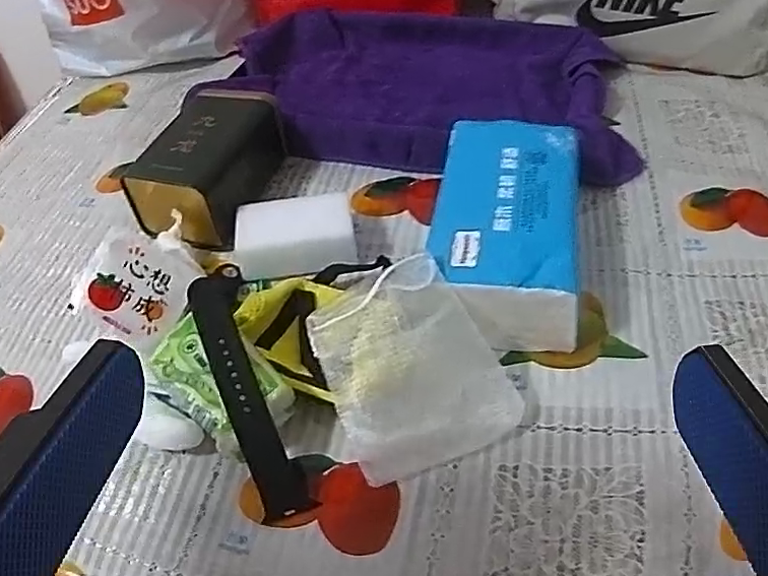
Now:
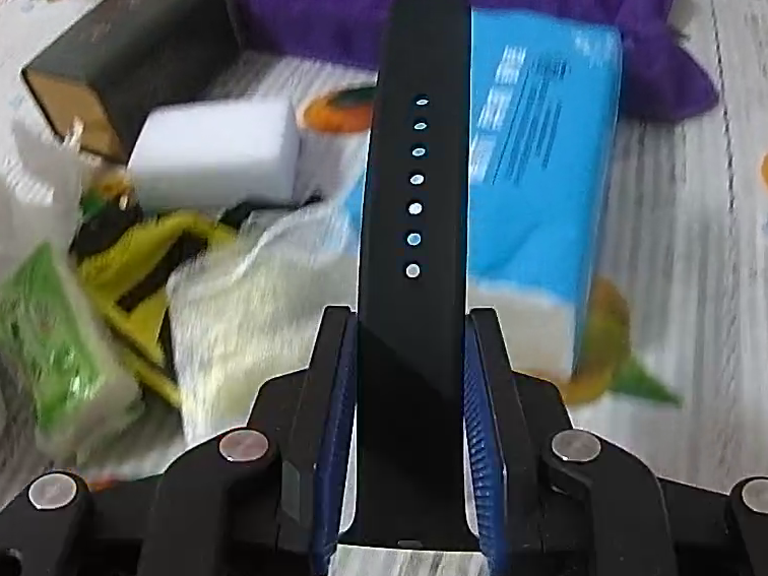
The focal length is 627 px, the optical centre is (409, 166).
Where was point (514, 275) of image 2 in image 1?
[538, 285]
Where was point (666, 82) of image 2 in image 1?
[608, 159]
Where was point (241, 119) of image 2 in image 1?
[314, 208]
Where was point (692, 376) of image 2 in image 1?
[650, 341]
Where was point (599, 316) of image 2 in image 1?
[586, 313]
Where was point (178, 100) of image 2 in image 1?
[255, 197]
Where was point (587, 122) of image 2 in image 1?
[565, 190]
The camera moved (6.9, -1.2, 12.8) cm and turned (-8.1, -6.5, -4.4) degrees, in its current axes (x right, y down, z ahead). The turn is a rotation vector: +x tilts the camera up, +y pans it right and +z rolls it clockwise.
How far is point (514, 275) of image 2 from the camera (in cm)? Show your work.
Same point in image 1: (538, 285)
Lens distortion: small
With the camera's turn undone = (538, 285) rotated by (8.1, 6.5, 4.4) degrees = (605, 209)
Shift in x = 605 - 514 = 91 px
Pixels from centre = 605 - 409 = 196 px
Depth = (focal length * move right - pixels from centre * move ahead) / shift = (627 * 6.9 - 196 * 12.8) / 91 = (4326.3 - 2508.8) / 91 = 1817.5 / 91 = 20.0 cm
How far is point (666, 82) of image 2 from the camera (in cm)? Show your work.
Same point in image 1: (608, 159)
Lens distortion: too large to triangulate
Depth by eye ≈ 30.5 cm
